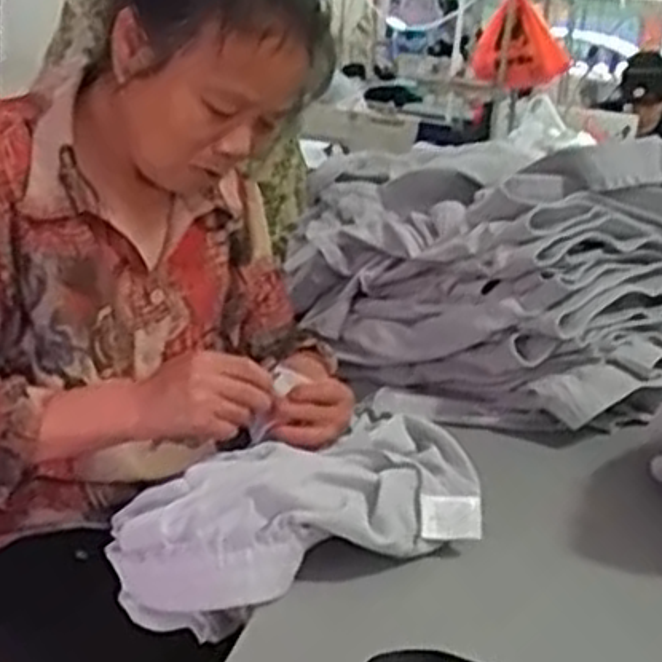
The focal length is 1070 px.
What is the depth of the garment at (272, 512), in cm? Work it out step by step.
Endpoints: (118, 596), (469, 456)
True size ≈ 32.1 cm
Size in pixels = √((469 - 118)² + (596 - 456)²) = 378 px
Depth = focal length · true size / size in pixels = 1070 · 32.1 / 378 = 90.9 cm
